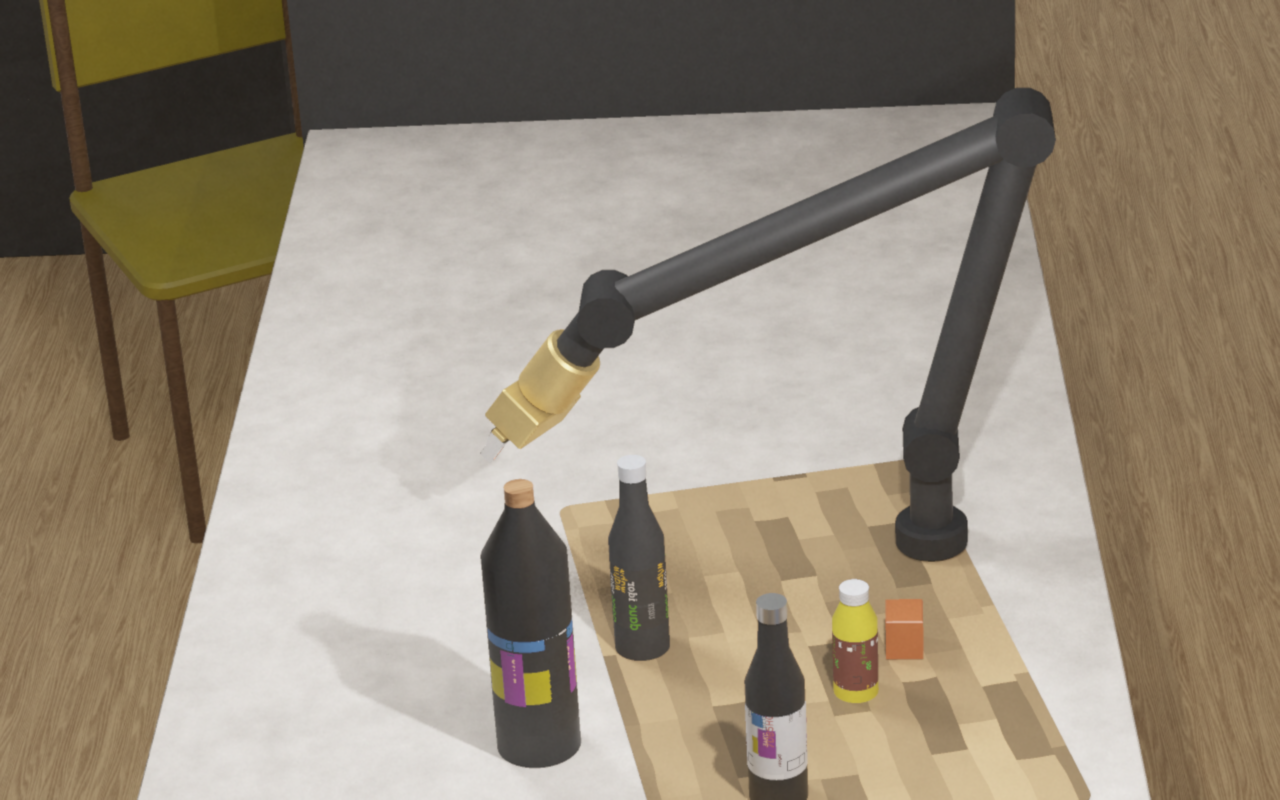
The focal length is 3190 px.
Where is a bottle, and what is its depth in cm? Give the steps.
Pixel: (637, 569)
Edges: (609, 559), (664, 556)
Apparent span = √((664 − 609)² + (559 − 556)²) = 55 px
True span ≈ 5.8 cm
Depth = focal length × true span ÷ apparent span = 3190 × 5.8 ÷ 55 = 336.4 cm
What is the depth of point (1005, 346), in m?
4.010
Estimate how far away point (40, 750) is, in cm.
456.4
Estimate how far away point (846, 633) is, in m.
3.306
